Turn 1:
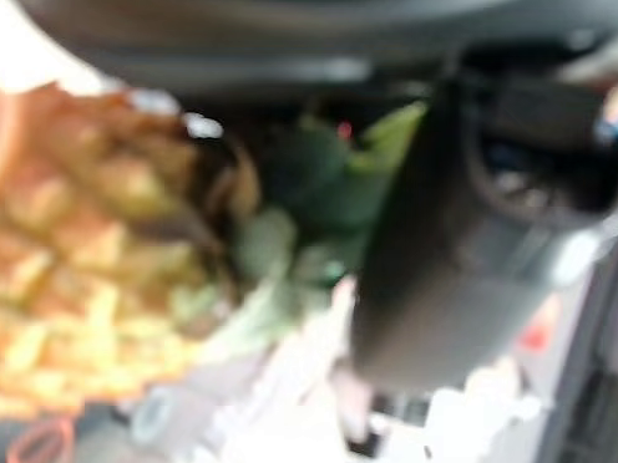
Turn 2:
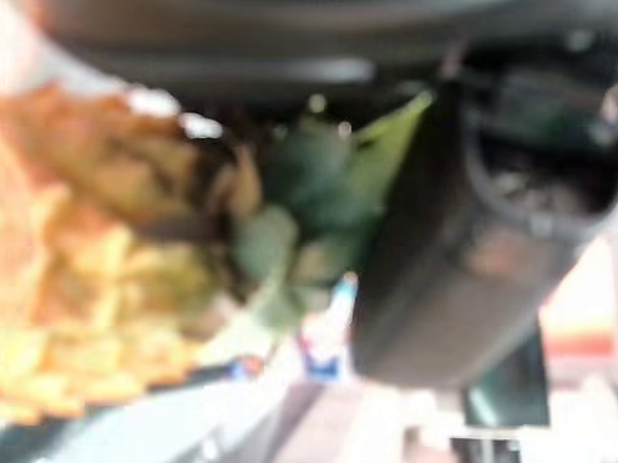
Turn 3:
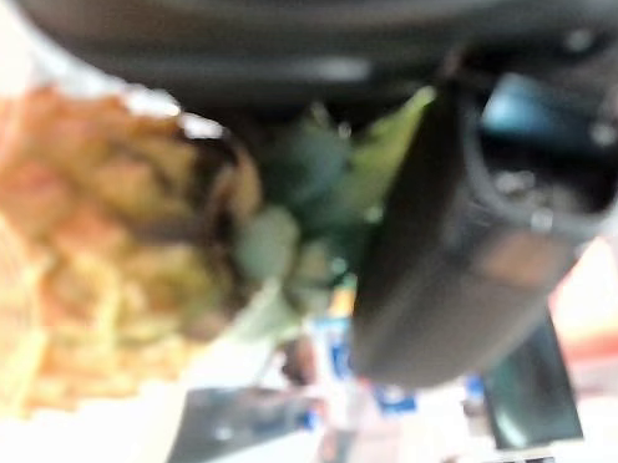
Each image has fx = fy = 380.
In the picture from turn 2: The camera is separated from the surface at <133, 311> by 9.0 centimeters.
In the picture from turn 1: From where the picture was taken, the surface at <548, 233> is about 5.1 centimeters away.
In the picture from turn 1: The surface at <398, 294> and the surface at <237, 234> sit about 4.5 centimeters from each other.
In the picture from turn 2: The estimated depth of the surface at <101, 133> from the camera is 9.8 centimeters.
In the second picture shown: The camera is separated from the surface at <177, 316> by 9.4 centimeters.
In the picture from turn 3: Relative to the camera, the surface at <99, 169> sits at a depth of 8.9 centimeters.
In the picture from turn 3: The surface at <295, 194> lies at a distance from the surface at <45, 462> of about 21.2 centimeters.
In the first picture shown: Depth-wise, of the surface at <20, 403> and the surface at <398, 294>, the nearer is the surface at <398, 294>.
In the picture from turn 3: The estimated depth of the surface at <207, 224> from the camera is 9.0 centimeters.
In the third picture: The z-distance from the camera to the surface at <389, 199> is 7.4 centimeters.
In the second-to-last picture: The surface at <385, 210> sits 7.9 centimeters from the camera.
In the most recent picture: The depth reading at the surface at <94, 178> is 8.8 centimeters.
